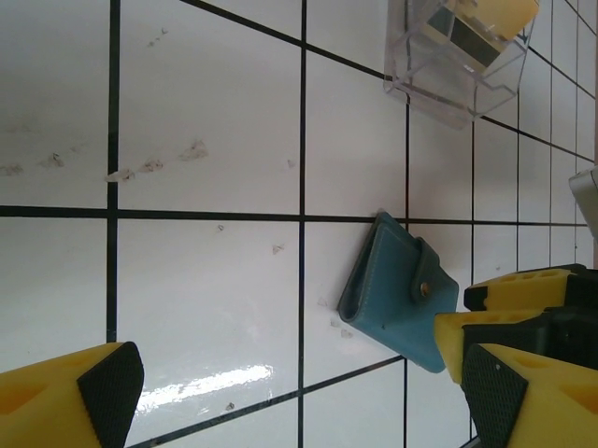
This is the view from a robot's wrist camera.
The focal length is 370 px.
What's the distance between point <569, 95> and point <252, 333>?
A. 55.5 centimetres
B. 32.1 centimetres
A. 55.5 centimetres
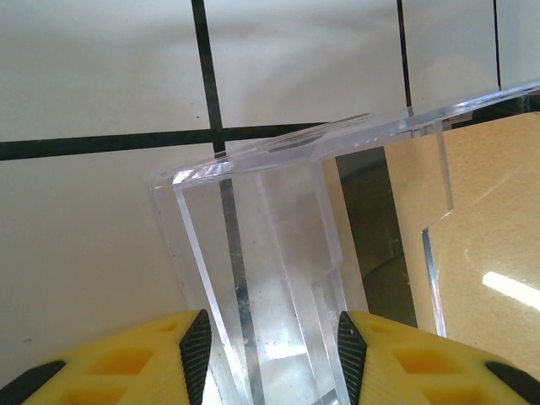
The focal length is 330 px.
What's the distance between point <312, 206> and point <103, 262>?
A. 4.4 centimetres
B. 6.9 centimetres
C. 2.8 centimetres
B. 6.9 centimetres
